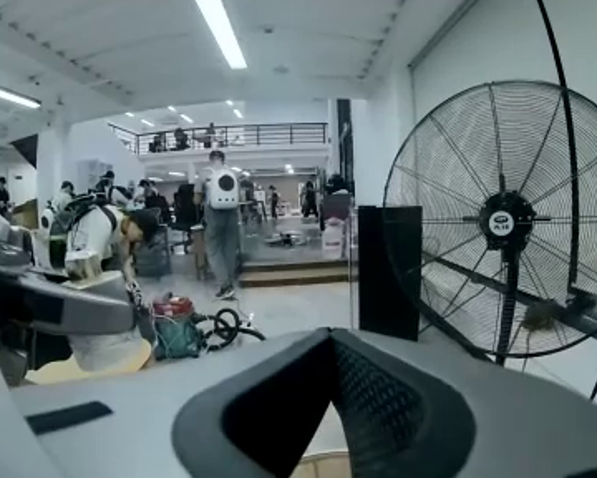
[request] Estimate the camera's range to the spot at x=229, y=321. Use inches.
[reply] 88.4 inches
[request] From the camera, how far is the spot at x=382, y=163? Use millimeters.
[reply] 3132 millimeters
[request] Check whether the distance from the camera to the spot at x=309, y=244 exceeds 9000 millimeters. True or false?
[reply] false
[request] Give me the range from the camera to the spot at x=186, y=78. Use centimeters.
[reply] 320.2 centimeters
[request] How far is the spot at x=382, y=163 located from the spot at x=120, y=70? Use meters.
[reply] 3.869 meters
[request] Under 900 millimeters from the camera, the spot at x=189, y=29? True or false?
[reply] false
